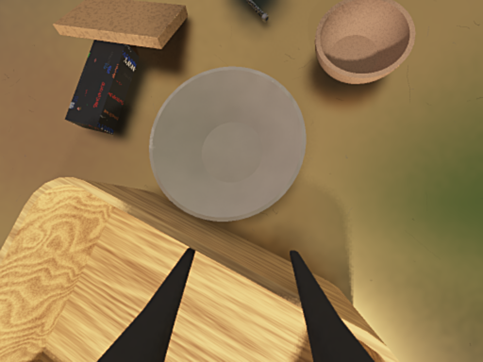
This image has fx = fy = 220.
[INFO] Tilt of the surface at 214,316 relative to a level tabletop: 0°
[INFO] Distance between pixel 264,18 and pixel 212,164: 17 centimeters
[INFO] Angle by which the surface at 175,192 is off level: 51°
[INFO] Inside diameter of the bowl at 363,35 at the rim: 8 centimeters
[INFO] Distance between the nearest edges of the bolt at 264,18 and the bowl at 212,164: 9 centimeters
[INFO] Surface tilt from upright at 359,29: 47°
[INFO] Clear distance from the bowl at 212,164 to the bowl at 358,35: 5 centimeters
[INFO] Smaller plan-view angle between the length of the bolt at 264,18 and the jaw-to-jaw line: 51°
